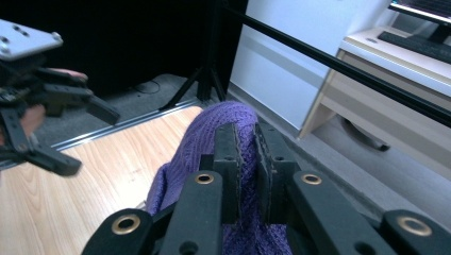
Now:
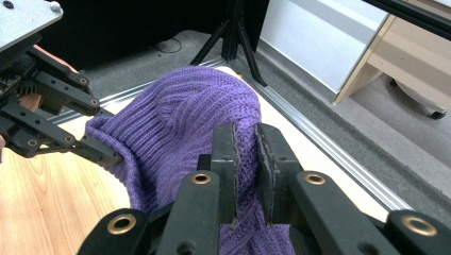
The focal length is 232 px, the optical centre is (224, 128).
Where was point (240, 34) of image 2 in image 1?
[213, 78]
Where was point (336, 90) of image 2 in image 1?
[299, 127]
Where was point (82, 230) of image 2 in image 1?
[72, 239]
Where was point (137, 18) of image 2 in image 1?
[120, 63]
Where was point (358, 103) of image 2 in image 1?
[319, 138]
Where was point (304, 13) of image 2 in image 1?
[267, 62]
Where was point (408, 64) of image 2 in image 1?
[352, 105]
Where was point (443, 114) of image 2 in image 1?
[387, 146]
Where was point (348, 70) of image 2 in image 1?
[306, 110]
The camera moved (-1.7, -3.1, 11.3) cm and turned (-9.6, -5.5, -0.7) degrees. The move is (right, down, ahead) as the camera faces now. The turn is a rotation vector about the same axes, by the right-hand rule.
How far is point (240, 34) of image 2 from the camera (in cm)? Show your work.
In image 1: (213, 78)
Lens distortion: small
Without the rotation = (213, 78) rotated by (9.6, 5.5, 0.7) degrees = (236, 35)
Parallax in x = 236 - 240 = -4 px, too small to triangulate
Estimated depth ≈ 137.7 cm
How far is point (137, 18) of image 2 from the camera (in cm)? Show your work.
In image 1: (120, 63)
Lens distortion: small
Without the rotation = (120, 63) rotated by (9.6, 5.5, 0.7) degrees = (141, 21)
Parallax in x = 141 - 137 = 4 px, too small to triangulate
Estimated depth ≈ 147.5 cm
